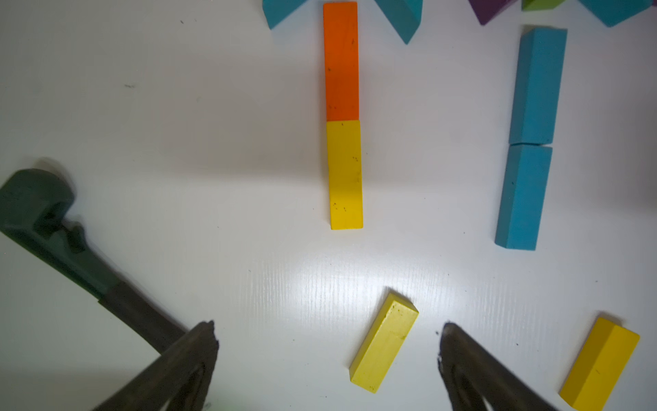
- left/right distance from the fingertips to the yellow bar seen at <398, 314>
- 66 mm right
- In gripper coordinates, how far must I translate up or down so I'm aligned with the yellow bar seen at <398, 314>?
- 97 mm down
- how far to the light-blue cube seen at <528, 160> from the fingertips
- 229 mm
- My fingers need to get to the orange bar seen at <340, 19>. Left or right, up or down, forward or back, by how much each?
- 11 mm right, 131 mm up, 173 mm forward
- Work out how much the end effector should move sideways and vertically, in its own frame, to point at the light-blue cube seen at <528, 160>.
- 180 mm right, 28 mm up
